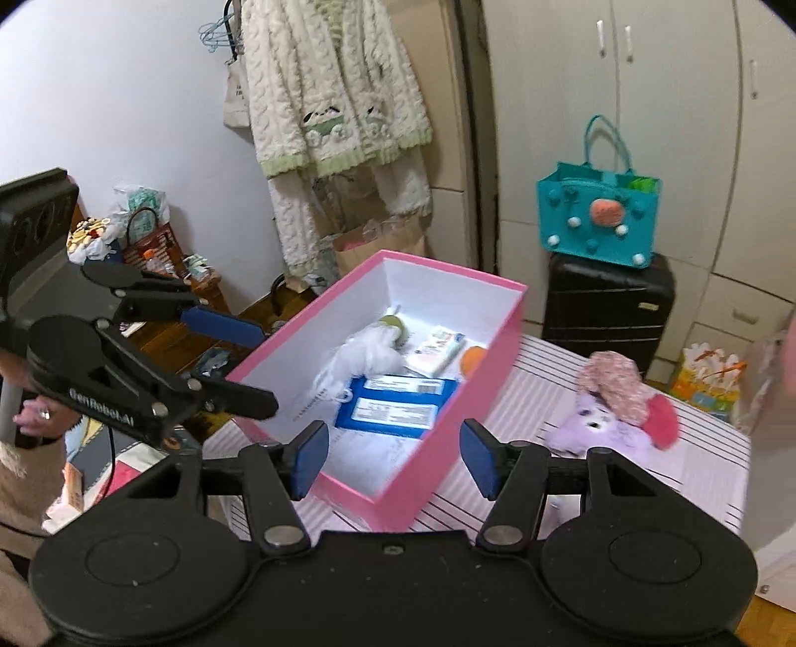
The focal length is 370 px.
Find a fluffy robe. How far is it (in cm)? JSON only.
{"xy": [339, 100], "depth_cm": 81.8}
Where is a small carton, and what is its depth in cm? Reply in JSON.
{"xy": [441, 351], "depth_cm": 44.2}
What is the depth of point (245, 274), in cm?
153.2
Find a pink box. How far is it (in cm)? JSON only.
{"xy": [448, 433], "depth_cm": 30.1}
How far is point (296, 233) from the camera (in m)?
1.01
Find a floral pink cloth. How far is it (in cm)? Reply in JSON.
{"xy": [617, 381], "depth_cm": 31.7}
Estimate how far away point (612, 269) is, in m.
0.77
